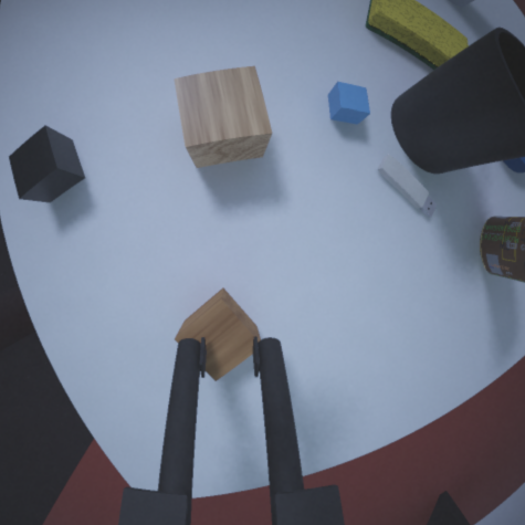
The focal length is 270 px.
Of the two candidates, the cube near [221, 333] and the mug near [452, 126], the one nearest the TCP is the cube.
Of the two candidates, the cube near [223, 116] and the cube near [45, 166], the one nearest the TCP is the cube near [223, 116].
Of the two candidates, point [140, 66] and the block near [348, 103], the one nearest the TCP is the block near [348, 103].
Ignoring sideways offset, point [156, 28] is ahead of the fingertips along the tool axis by 13.2 cm.
Aligning the TCP with point [156, 28] requires a shift to the left.
